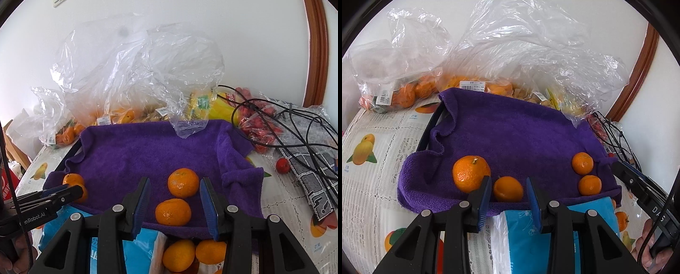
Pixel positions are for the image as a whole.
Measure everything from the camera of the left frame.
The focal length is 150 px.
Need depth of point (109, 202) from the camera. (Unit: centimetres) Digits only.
19.6
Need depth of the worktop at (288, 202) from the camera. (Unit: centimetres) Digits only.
14.1
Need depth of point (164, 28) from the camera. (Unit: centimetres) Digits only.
12.8
